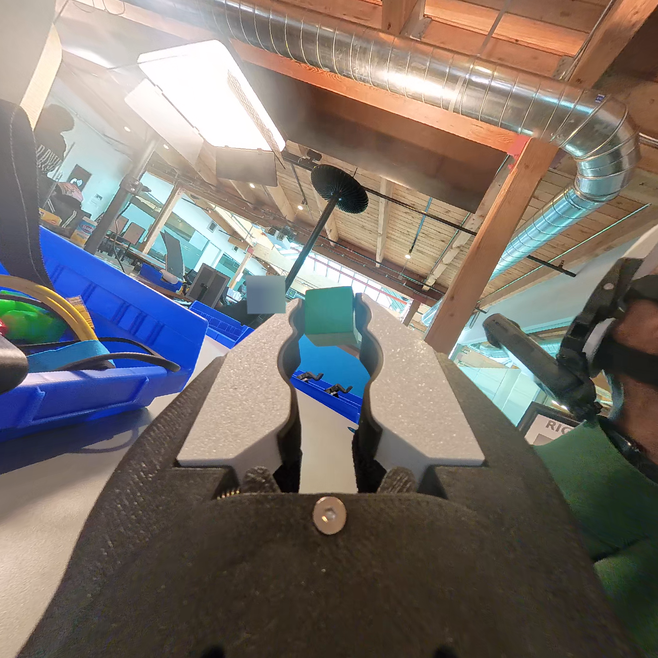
how far away is pixel (x=519, y=192) from the camera in this shot
Use m. No need to be exact. 1.8 m
Which of these two is further from the camera: pixel (x=568, y=307), pixel (x=134, y=165)? pixel (x=568, y=307)
So how far away from us is pixel (x=281, y=98) in this picture, in m? No need to be exact. 2.4 m
Which is further into the scene, pixel (x=382, y=121) or pixel (x=167, y=346)? pixel (x=382, y=121)
